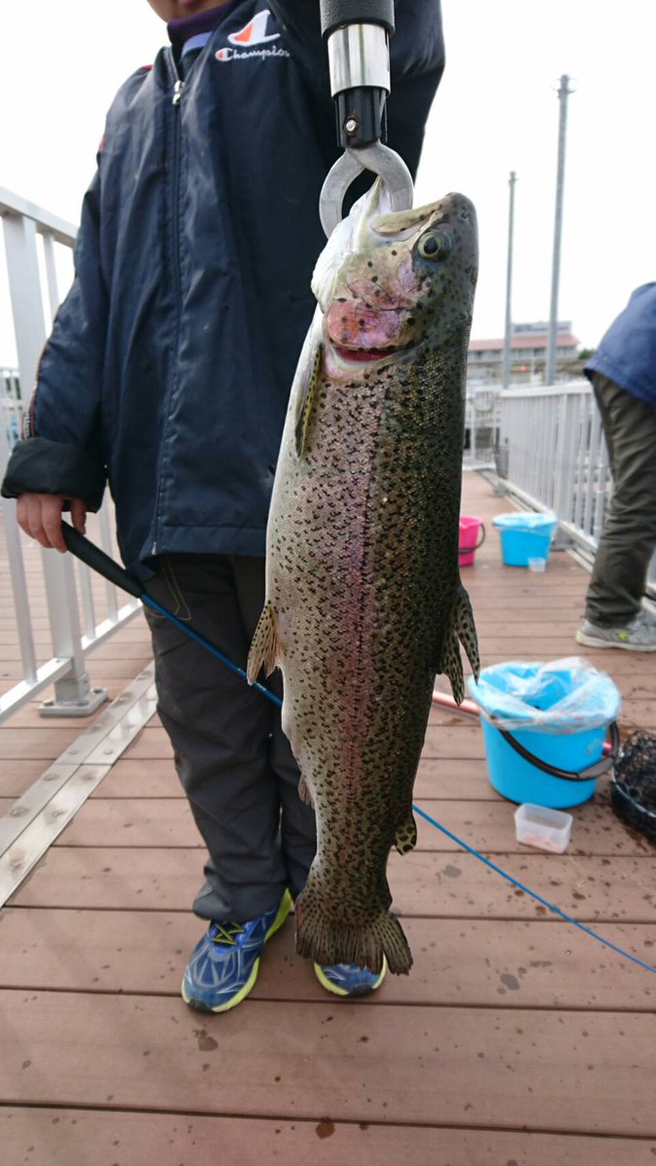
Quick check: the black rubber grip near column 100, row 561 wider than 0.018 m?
yes
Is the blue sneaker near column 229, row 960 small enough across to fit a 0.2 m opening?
yes
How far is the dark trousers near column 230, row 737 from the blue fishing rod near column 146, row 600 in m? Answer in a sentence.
The dark trousers near column 230, row 737 and the blue fishing rod near column 146, row 600 are 0.25 m apart.
